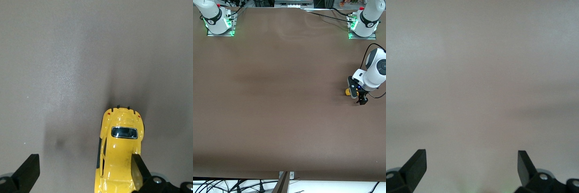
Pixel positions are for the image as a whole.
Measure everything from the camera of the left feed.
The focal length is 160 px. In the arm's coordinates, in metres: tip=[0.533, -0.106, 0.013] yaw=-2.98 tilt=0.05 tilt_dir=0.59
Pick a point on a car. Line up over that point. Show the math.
Car: pixel (118, 156)
Where the gripper would land: (87, 147)
Offset right in the picture ~ 0.033 m
Offset up in the picture ~ 0.006 m, after correcting for the viewing angle (in raw pixels, the point is below the landing spot)
Picture right, in the arm's axes = (cos(yaw), sin(yaw)) = (cos(-2.98), sin(-2.98)) = (-0.987, -0.161)
Picture up, in the arm's axes = (-sin(yaw), cos(yaw)) = (0.161, -0.987)
Move = offset right * picture right + offset up * picture up = 0.033 * (-0.987, -0.161) + 0.006 * (0.161, -0.987) = (-0.032, -0.011) m
Goal = tip + move = (0.533, -0.106) + (-0.032, -0.011) = (0.501, -0.117) m
Length of the move = sqrt((-0.032)**2 + (-0.011)**2) = 0.034 m
Lined up before moving (within 0.02 m)? 0.034 >= 0.02, so no
